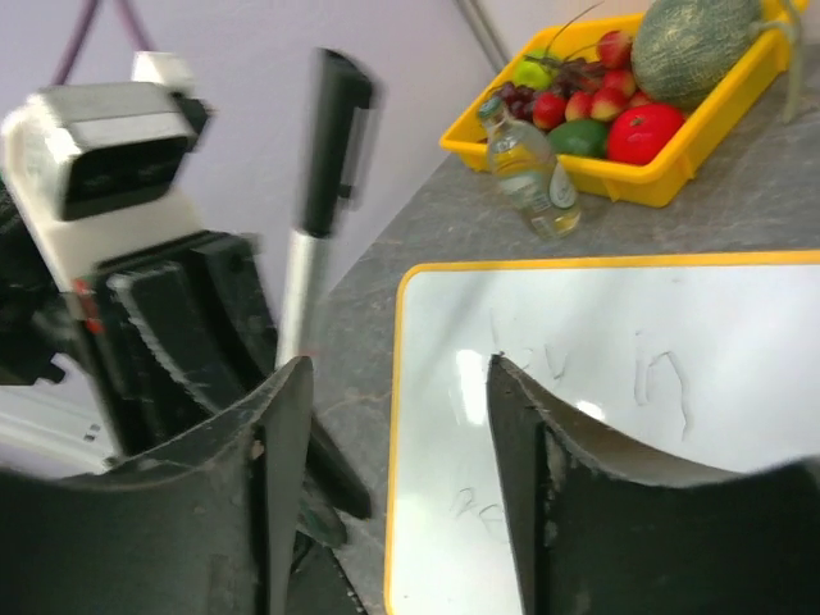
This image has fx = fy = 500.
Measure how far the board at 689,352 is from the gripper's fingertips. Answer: 16.2 cm
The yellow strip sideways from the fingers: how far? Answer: 16.7 cm right
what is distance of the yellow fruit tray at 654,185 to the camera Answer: 47.1 cm
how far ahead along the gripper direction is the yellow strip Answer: 6.4 cm
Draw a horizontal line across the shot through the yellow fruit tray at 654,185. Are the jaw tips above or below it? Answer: below
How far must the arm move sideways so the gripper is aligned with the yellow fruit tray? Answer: 24.0 cm right
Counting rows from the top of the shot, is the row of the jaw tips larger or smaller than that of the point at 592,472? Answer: smaller
